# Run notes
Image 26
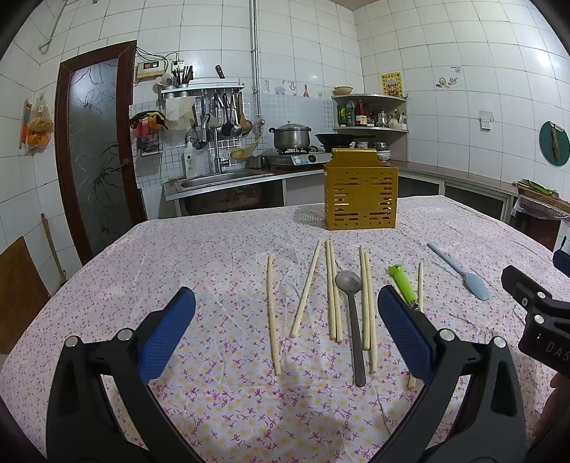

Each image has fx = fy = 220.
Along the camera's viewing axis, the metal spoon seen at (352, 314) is 224 mm out.
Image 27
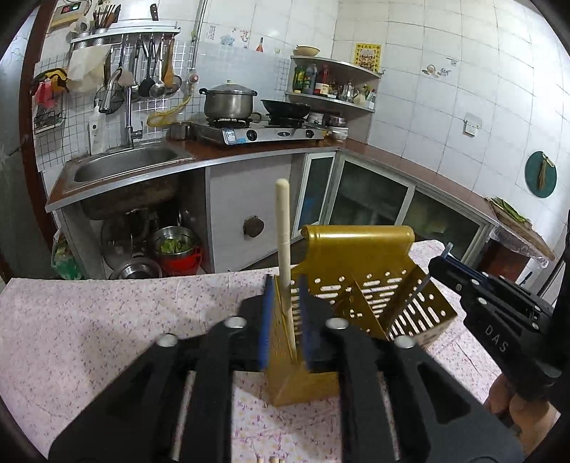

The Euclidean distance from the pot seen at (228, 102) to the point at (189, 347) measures 1050 mm.
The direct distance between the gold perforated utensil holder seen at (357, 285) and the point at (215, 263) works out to 1002 mm.
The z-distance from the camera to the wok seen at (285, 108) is 1146 mm.
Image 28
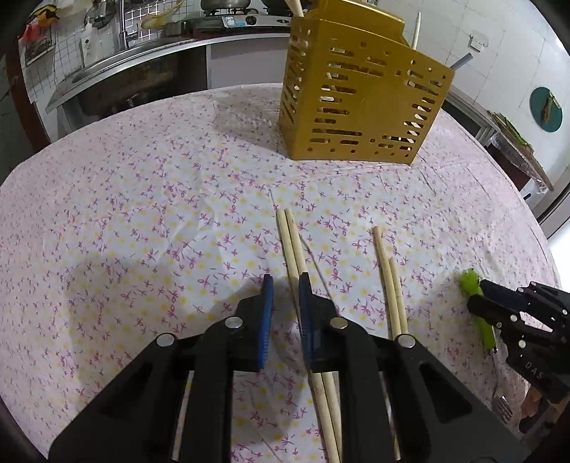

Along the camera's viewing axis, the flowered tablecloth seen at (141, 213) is 144 mm out.
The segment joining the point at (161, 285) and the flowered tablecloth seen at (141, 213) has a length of 63 mm.
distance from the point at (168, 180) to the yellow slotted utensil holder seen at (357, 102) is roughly 171 mm
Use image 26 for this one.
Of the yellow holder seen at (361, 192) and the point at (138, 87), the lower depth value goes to the yellow holder seen at (361, 192).
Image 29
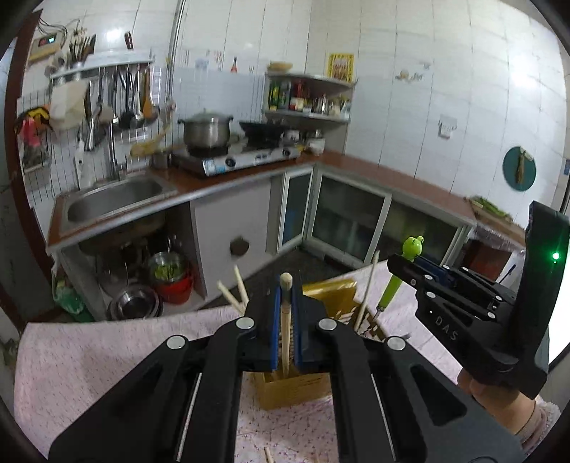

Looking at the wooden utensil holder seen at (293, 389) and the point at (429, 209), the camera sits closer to the wooden utensil holder seen at (293, 389).
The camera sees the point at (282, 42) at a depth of 1379 mm.
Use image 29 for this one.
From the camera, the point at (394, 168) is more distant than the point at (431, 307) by 1510 mm.
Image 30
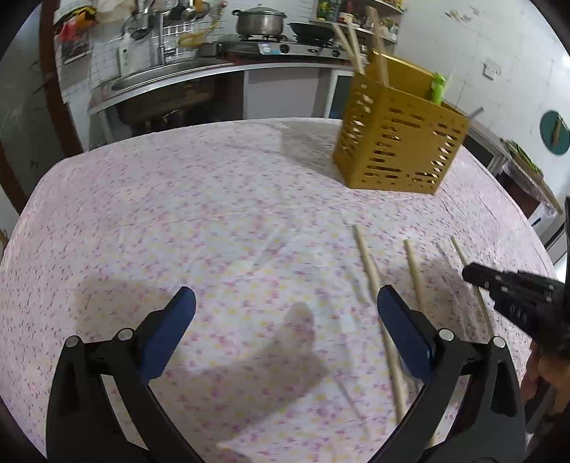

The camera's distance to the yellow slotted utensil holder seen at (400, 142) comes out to 207 mm.
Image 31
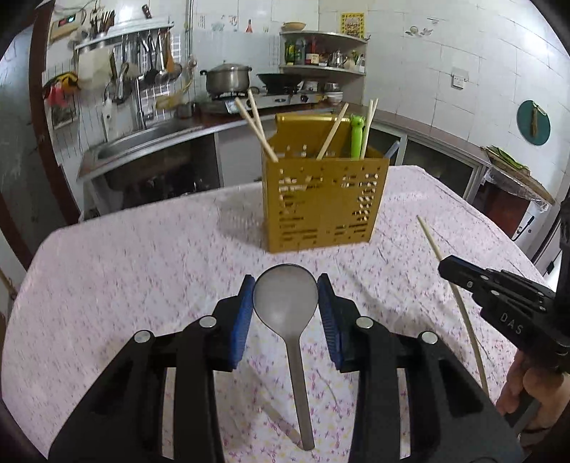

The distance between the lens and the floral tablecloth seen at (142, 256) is 277 mm.
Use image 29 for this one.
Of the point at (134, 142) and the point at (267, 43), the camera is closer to the point at (134, 142).
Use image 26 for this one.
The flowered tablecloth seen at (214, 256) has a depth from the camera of 369 mm.
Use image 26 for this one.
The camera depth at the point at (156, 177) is 1312 mm.
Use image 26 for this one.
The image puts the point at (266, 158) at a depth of 1499 mm.
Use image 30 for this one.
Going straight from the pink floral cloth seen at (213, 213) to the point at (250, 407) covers 169 mm.
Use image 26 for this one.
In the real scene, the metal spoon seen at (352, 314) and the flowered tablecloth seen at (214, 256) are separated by 248 mm, point to point.
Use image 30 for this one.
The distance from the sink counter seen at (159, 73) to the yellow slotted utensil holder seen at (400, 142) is 995 mm.
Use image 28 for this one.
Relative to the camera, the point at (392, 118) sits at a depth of 172 mm.
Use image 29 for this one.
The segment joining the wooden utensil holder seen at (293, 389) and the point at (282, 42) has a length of 2142 mm.
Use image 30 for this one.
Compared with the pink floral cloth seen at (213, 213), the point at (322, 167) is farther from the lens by 69 mm.
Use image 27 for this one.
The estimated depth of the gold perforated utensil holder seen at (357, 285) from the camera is 187 mm.
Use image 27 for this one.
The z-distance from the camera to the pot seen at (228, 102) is 874 mm.
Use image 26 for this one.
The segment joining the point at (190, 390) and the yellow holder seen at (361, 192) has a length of 424 mm.
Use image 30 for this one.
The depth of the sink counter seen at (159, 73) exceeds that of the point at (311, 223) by 449 mm.
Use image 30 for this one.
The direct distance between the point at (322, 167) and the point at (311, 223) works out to 100 mm.
